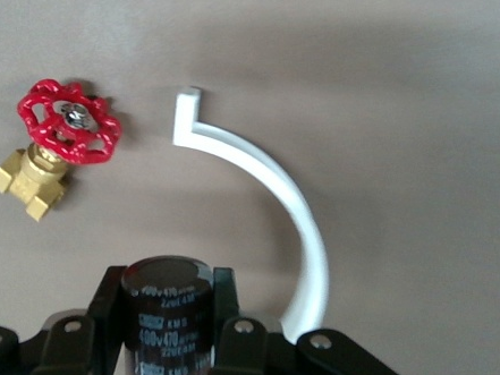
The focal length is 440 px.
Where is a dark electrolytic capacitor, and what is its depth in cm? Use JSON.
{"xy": [168, 289], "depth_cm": 12.9}
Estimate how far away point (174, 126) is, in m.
0.24
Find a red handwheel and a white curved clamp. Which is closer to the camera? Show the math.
Red handwheel: at (73, 127), depth ≈ 20.5 cm
White curved clamp: at (302, 316), depth ≈ 24.2 cm
Depths: 20.5 < 24.2
Answer: red handwheel
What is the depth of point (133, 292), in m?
0.13
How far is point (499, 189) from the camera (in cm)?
23.1
